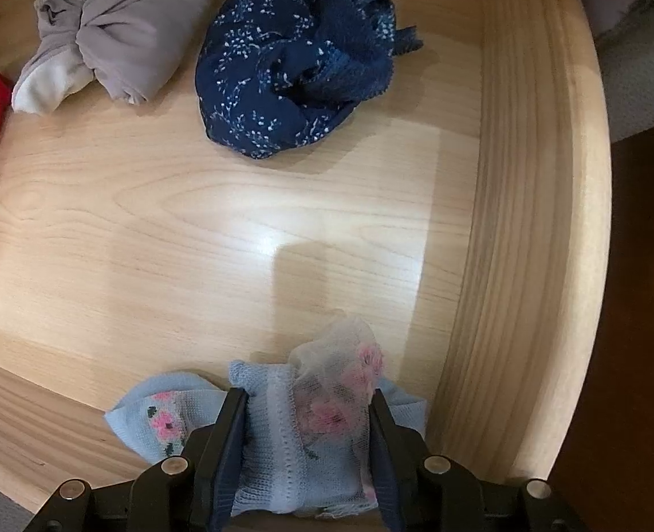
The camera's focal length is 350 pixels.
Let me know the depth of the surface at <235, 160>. 5.7 inches
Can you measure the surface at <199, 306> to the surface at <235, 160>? 2.6 inches
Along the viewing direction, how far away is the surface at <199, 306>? 5.7 inches
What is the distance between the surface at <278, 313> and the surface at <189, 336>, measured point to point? 1.7 inches
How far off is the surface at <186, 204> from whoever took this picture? 5.8 inches
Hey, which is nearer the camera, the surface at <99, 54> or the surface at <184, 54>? the surface at <99, 54>
